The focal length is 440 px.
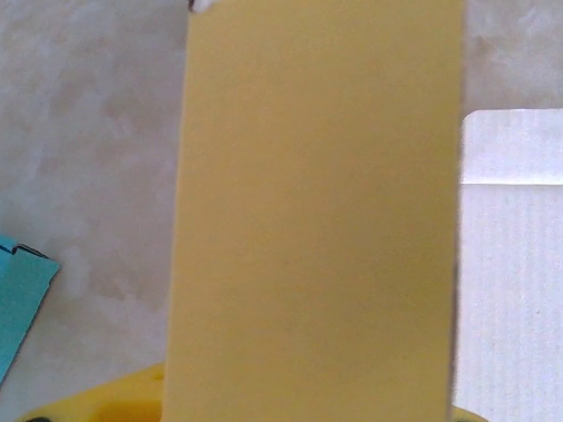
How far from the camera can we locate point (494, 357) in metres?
0.195

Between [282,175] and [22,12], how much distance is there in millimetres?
298

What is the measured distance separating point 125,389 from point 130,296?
14.5 centimetres

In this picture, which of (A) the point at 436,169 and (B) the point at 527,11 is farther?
(B) the point at 527,11

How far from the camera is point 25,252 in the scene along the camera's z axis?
0.630 feet

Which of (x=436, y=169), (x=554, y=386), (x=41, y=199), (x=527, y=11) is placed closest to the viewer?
(x=436, y=169)

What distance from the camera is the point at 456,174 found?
47mm

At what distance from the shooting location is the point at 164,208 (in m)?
0.222

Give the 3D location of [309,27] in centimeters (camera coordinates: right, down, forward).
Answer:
(0.3, -2.0, 4.9)

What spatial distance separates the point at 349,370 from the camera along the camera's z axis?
0.162ft

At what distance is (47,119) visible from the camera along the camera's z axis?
24.0 centimetres

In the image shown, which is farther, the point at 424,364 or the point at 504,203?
the point at 504,203

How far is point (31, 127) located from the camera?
0.785ft

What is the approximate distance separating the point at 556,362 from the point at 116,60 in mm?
271

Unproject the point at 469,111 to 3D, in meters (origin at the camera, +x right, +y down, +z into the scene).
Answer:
(0.098, -0.052, 0.235)

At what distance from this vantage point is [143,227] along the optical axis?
21.9cm

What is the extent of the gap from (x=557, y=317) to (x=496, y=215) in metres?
0.052

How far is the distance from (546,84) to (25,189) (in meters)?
0.283

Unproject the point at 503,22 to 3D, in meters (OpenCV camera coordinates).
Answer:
(0.122, -0.104, 0.251)

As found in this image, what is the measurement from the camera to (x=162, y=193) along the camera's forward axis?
0.225 metres

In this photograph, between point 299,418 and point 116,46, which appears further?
point 116,46

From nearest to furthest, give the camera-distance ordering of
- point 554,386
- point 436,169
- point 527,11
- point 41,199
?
point 436,169, point 554,386, point 41,199, point 527,11

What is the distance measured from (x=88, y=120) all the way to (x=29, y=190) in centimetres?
5.0
